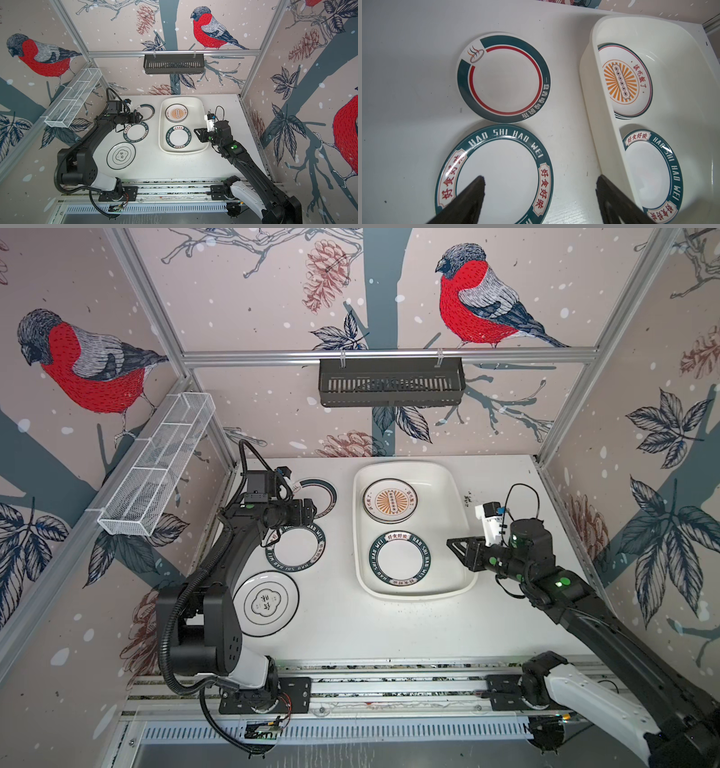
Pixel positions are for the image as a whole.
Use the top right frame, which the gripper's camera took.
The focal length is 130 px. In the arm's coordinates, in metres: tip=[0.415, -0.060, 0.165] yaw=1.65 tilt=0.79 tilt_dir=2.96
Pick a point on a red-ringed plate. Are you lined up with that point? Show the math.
Red-ringed plate: at (503, 77)
Where the gripper would land if lowered straight down: (519, 162)
Error right in the image ~ -0.038 m
Error up in the image ~ 0.154 m
Image right, in the arm's axes = (cos(yaw), sin(yaw)) = (cos(1.65), sin(1.65)) = (-0.079, 0.997)
Image up, in the arm's axes = (-sin(yaw), cos(yaw)) = (-0.997, -0.079)
Move = error right * image right + error up * image up = -0.038 * (-0.079, 0.997) + 0.154 * (-0.997, -0.079) = (-0.151, -0.050) m
Target = tip + move = (0.415, -0.060) + (-0.151, -0.050) = (0.264, -0.110) m
Length of the move = sqrt((-0.151)**2 + (-0.050)**2) = 0.159 m
Lined up (within 0.02 m)? 0.159 >= 0.02, so no
